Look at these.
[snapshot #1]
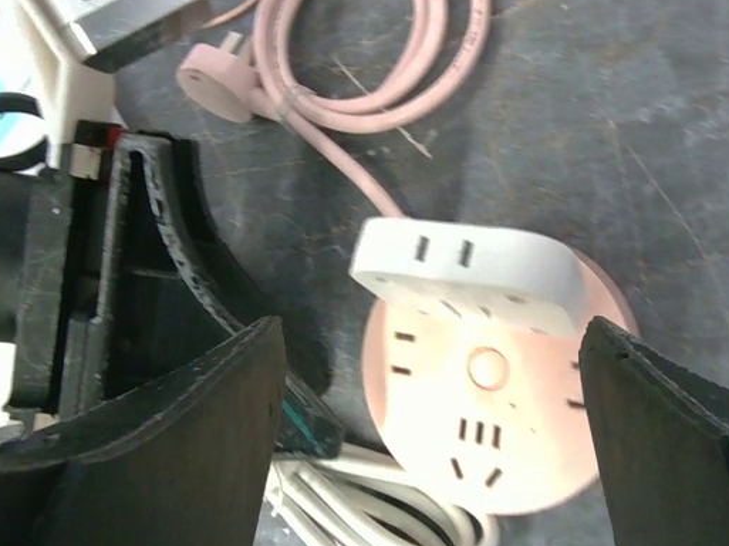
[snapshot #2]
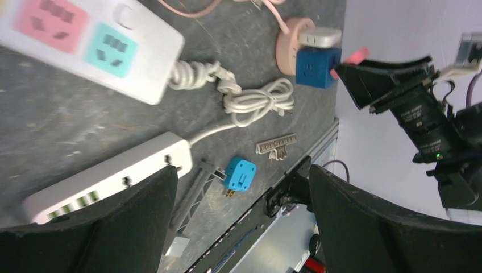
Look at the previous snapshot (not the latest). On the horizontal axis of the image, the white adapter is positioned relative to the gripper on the right.
